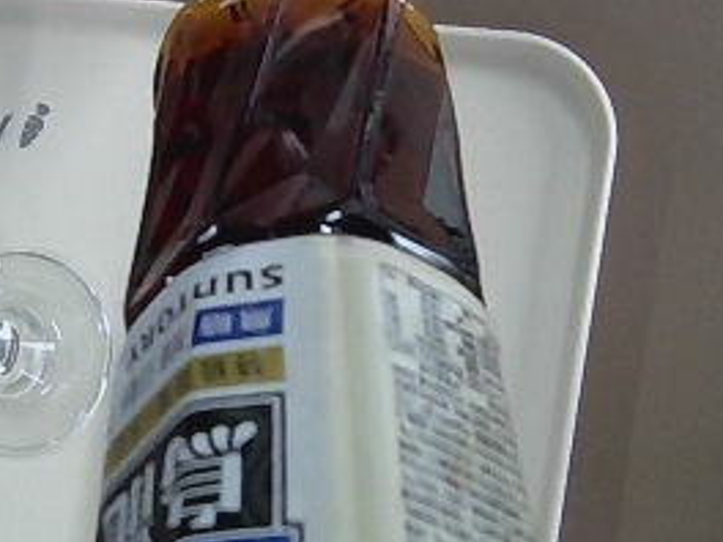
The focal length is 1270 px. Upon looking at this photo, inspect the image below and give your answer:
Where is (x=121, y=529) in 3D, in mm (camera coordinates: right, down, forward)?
(-31, 34, 164)

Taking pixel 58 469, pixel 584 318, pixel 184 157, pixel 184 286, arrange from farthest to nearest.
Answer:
pixel 58 469 > pixel 584 318 > pixel 184 157 > pixel 184 286

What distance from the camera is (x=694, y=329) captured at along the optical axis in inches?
15.46

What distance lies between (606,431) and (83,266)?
17.9cm

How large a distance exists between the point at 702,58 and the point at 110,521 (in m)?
0.286

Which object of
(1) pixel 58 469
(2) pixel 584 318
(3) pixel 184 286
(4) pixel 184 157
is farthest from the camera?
(1) pixel 58 469

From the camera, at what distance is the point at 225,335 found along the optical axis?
0.171 metres

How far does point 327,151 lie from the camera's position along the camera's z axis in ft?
0.625

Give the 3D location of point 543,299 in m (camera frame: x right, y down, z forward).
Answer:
(0.056, 0.009, 0.400)

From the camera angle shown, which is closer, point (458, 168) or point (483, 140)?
point (458, 168)

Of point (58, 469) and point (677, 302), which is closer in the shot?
point (677, 302)

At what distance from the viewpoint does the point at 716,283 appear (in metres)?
0.393

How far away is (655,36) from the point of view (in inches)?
15.81

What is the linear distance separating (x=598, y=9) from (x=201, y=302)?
26.0 centimetres

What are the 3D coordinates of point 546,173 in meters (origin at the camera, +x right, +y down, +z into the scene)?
(0.057, -0.030, 0.403)

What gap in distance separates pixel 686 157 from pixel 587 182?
30mm

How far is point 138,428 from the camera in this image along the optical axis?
0.571ft

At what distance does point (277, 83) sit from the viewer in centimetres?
20.2

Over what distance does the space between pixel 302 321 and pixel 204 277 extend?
0.83 inches

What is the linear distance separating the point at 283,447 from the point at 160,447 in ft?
0.067

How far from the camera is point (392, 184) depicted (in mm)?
189

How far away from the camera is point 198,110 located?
0.689ft

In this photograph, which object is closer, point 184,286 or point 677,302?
point 184,286
